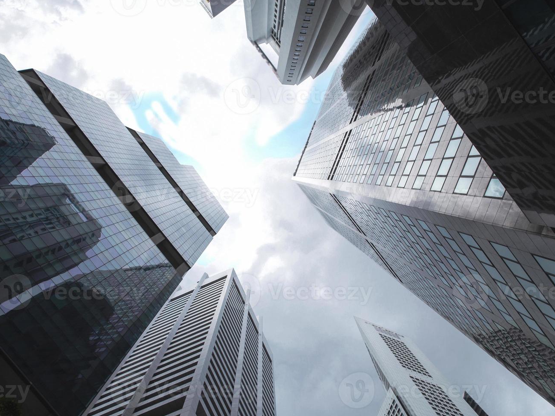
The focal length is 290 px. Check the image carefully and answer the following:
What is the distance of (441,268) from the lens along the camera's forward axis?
31323mm

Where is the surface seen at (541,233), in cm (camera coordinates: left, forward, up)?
(-1296, 1441, -126)

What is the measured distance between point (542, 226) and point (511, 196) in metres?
1.92

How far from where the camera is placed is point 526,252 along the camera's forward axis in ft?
52.9

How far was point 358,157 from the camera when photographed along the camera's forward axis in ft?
149

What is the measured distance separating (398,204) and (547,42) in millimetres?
17386

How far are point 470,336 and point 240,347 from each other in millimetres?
51123

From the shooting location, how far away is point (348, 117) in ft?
209

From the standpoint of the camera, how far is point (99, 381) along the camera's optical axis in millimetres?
26557

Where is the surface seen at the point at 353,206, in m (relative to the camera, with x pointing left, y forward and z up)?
(-13.37, 50.70, 0.27)

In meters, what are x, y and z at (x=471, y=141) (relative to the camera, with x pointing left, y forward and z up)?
(-11.13, 16.73, 3.81)

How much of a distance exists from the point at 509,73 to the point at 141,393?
5734 centimetres

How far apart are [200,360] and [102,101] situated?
60.9 metres

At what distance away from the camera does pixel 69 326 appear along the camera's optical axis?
81.6ft

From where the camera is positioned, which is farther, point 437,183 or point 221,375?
point 221,375

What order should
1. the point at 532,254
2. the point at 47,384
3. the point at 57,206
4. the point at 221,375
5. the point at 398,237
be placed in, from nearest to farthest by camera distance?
the point at 532,254 < the point at 47,384 < the point at 57,206 < the point at 398,237 < the point at 221,375

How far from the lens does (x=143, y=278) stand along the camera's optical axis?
39.6 m

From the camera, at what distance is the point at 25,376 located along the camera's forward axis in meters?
19.8

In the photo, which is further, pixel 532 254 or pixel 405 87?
pixel 405 87

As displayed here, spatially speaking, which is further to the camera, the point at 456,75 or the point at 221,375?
the point at 221,375

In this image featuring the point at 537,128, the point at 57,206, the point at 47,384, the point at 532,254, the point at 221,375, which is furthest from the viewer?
the point at 221,375

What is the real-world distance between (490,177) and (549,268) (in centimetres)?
555

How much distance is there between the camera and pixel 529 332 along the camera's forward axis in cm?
2302
